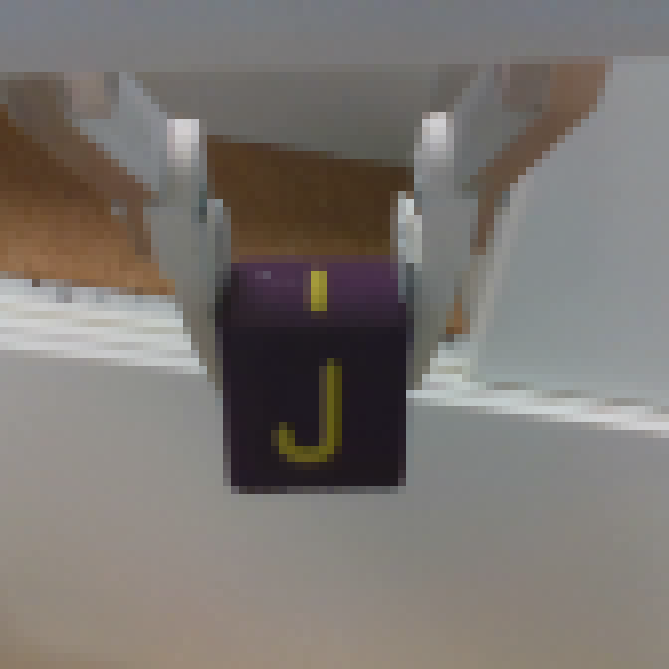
Query: From the camera's point of view, which is nearer: the surface at (139, 625) or the surface at (497, 394)?
Result: the surface at (497, 394)
Query: Could you estimate how far the surface at (378, 641) is from the camera (cm)? No need to be exact. Spell it out.
Result: forty-seven centimetres
Query: How far does the surface at (35, 330) lie from the point of view of this shot (cm)? No need to be exact. Spell it out.
Result: thirty-nine centimetres
Query: Which is nearer to us in this shot, the surface at (545, 250) or the surface at (139, 577)?
Result: the surface at (545, 250)
Query: camera to the surface at (633, 442) distance pls
(in cm) No need to be exact. Spell it out.
Result: forty centimetres
Query: How far does the surface at (545, 250) sit from the surface at (139, 625) (cm)? No need to be exact. Spell it out.
Result: thirty centimetres
